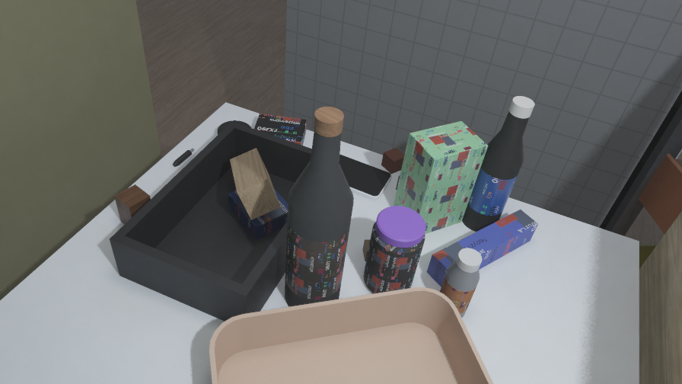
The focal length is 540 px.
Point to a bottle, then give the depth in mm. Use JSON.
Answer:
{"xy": [499, 168], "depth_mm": 784}

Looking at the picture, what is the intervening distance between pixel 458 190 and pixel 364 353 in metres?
0.289

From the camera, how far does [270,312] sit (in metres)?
0.637

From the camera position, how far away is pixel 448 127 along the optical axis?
80.3cm

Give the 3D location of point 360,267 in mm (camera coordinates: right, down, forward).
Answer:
(29, 112, 795)

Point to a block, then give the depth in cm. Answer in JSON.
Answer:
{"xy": [253, 184], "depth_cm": 75.1}

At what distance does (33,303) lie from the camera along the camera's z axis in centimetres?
69.9

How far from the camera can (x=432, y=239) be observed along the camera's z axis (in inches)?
33.53

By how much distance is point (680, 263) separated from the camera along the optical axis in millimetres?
783

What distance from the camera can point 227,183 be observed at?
898 millimetres

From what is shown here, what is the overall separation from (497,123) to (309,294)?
0.687m

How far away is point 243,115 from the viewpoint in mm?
1050

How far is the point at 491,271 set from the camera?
0.814 meters

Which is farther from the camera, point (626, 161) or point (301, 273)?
point (626, 161)

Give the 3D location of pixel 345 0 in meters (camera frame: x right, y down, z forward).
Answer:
(0.009, -0.409, 1.152)

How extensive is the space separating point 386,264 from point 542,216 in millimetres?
357

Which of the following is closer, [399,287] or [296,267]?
[296,267]

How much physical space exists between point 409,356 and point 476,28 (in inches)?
26.99

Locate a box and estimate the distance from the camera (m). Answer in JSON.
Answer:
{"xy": [486, 243], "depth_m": 0.799}

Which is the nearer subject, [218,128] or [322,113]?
[322,113]
